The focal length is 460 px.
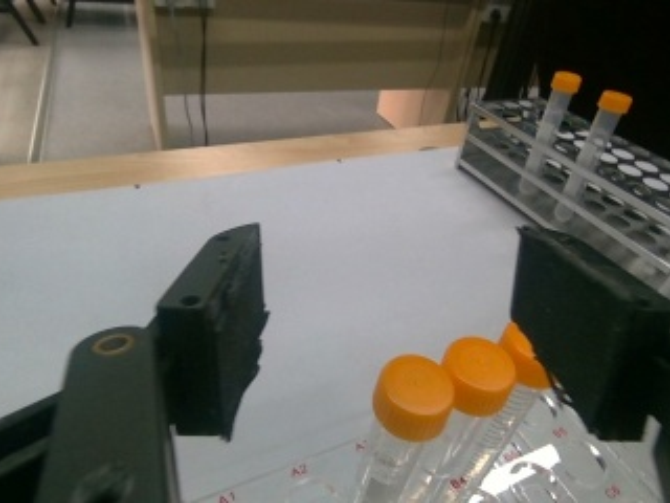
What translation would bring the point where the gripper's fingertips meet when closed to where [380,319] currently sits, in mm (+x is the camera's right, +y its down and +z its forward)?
(19, 44, 197)

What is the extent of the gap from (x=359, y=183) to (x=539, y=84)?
1.36 metres

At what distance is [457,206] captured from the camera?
0.44m

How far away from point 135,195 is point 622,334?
39.2 centimetres

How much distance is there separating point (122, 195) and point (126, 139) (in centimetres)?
178.3

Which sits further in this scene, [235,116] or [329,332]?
[235,116]

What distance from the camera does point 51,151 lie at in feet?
5.92

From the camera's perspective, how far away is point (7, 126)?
6.335 ft

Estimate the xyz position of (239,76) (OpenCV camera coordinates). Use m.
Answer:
(-0.320, -0.589, 1.533)

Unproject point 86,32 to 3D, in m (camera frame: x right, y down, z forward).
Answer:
(-1.725, -1.523, 3.169)

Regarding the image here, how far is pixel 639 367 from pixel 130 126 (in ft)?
7.53

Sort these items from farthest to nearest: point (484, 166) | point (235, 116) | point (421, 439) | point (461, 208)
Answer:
point (235, 116) > point (484, 166) > point (461, 208) > point (421, 439)

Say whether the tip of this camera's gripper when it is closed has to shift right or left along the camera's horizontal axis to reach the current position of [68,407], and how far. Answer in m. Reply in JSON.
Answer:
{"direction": "left", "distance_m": 0.046}

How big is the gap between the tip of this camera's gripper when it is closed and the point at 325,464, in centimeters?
15.5

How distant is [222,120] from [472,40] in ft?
3.85

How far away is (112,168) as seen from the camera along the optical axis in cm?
46.0

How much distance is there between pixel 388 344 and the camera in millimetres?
291

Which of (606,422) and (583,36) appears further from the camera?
(583,36)

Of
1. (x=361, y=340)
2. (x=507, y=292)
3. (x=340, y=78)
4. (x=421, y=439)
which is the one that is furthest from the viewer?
(x=340, y=78)

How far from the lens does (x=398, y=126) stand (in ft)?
7.48

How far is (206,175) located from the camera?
469 millimetres

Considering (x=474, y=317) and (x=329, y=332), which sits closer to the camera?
(x=329, y=332)

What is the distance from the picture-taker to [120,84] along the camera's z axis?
97.09 inches

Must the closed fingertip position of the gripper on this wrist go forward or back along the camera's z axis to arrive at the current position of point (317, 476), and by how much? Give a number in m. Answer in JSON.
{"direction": "forward", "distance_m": 0.108}

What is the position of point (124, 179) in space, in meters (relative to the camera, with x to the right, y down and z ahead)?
(-0.204, -0.070, 0.445)

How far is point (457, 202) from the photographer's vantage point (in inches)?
17.40

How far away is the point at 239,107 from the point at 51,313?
2.22 m
